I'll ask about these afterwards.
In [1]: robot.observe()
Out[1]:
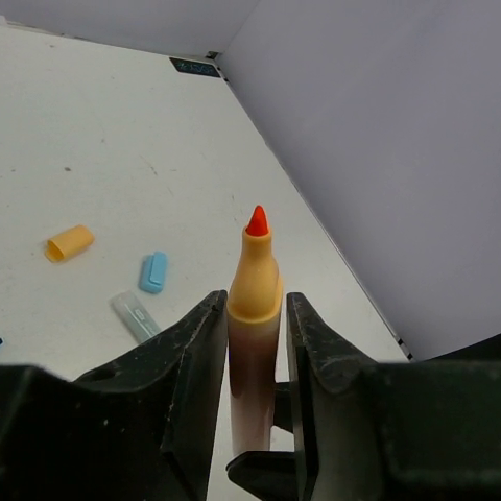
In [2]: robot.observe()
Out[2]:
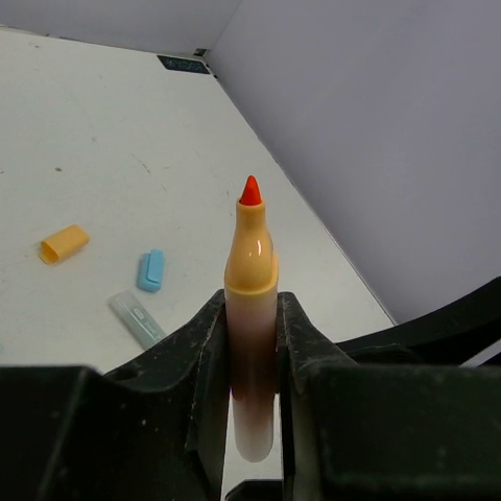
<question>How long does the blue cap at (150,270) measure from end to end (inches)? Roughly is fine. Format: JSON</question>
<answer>{"estimate_in": 2}</answer>
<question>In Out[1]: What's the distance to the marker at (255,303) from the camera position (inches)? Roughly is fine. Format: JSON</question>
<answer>{"estimate_in": 4}</answer>
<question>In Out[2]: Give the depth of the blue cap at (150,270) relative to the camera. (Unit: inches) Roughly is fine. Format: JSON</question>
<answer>{"estimate_in": 17}</answer>
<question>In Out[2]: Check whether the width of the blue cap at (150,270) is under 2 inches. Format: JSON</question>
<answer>{"estimate": true}</answer>
